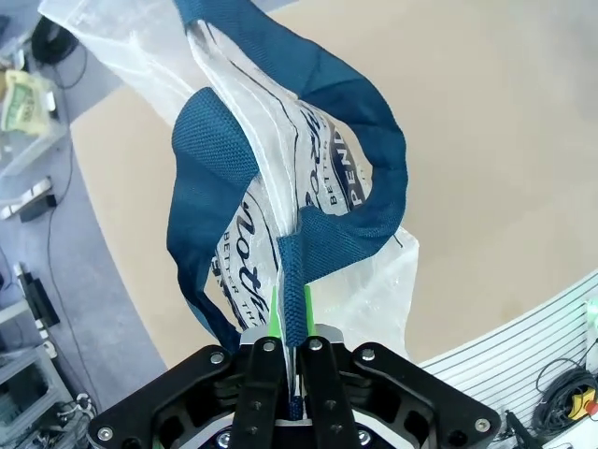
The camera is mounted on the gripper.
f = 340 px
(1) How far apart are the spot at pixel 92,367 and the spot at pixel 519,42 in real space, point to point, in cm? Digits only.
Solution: 231.7
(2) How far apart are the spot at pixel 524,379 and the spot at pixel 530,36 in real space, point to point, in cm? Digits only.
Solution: 63.5
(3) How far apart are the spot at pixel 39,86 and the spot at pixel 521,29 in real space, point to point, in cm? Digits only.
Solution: 186.3
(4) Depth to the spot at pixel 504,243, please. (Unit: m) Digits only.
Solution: 0.473
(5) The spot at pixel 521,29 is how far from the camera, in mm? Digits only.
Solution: 407
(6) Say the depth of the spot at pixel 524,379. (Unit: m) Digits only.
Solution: 0.512
